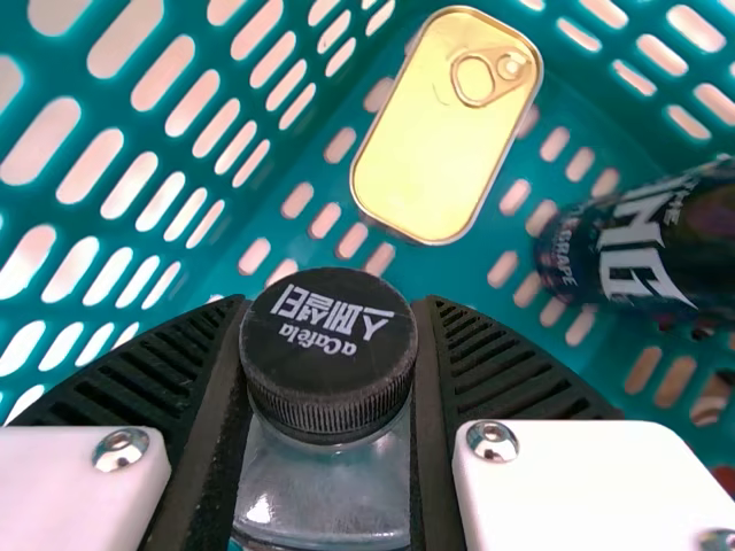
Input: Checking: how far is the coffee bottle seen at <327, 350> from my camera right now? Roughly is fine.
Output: 10 centimetres or so.
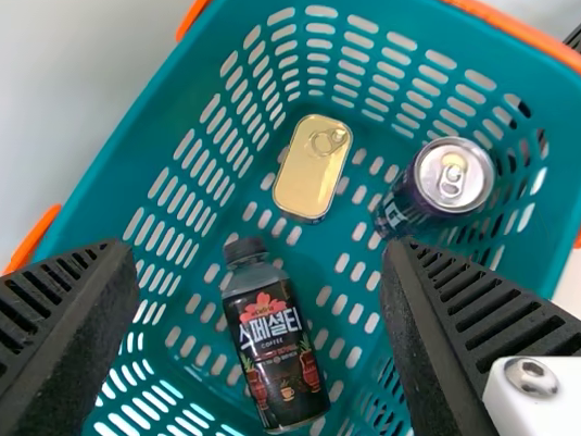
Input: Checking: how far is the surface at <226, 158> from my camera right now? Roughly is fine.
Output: 38 centimetres or so.
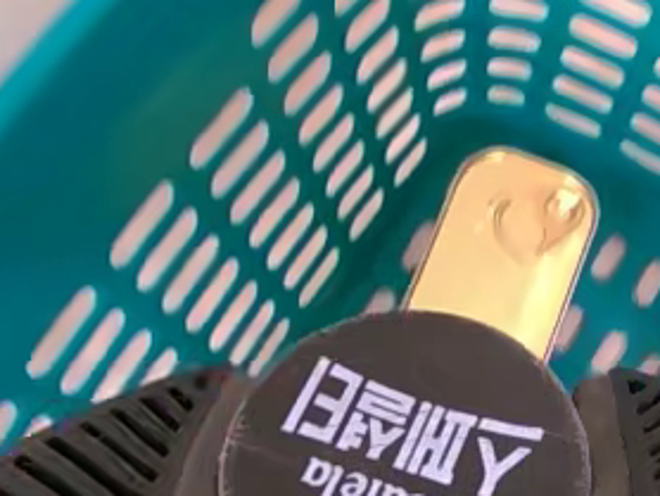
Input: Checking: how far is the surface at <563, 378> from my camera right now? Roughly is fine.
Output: 37 centimetres or so.
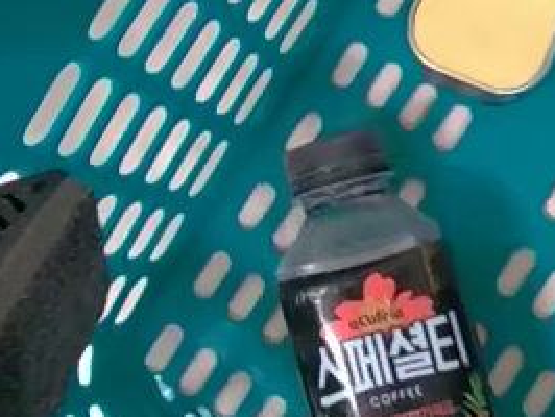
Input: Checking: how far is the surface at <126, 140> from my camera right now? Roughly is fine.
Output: 27 centimetres or so.
